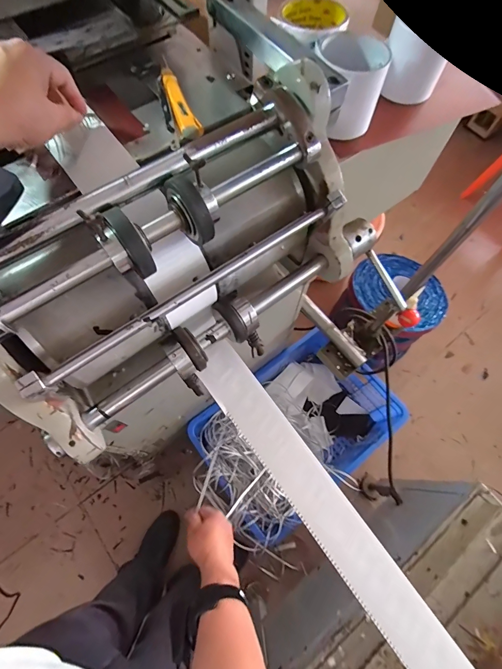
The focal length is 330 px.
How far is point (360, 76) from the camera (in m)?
0.369
